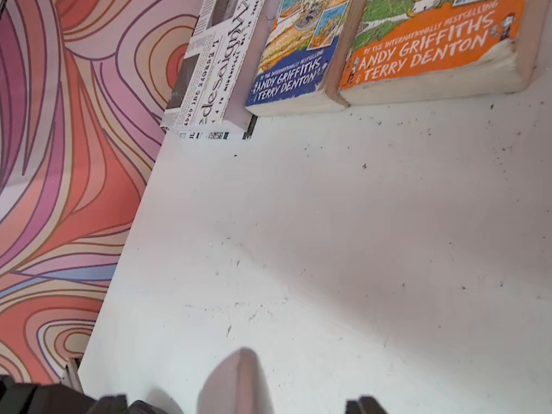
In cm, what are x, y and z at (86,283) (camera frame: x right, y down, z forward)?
(-34.3, 12.9, 62.7)

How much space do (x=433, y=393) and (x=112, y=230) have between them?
22.80 inches

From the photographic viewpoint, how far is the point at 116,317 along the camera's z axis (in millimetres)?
548

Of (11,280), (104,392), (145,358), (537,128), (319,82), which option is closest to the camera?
(537,128)

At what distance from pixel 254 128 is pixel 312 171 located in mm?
121

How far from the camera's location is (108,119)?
1.996 feet

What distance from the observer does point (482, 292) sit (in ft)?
0.721

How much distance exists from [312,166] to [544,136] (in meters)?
0.172

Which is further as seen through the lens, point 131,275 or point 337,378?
point 131,275

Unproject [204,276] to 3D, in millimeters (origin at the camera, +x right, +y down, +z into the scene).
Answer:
(-85, 76, 414)

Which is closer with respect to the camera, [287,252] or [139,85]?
[287,252]

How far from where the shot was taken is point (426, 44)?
26.3 centimetres

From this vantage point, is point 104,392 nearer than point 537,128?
No

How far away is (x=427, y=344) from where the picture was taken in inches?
9.07

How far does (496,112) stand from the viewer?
246 millimetres

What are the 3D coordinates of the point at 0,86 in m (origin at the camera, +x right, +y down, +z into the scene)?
(-0.407, -0.165, 0.502)

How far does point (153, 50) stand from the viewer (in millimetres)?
633

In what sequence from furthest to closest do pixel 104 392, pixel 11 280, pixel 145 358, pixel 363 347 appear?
pixel 11 280
pixel 104 392
pixel 145 358
pixel 363 347

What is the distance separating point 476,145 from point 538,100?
0.124 feet

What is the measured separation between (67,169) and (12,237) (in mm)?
133

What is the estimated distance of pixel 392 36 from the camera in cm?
28.9

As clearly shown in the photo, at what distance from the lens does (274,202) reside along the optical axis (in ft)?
1.208

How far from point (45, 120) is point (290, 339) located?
50.5 cm
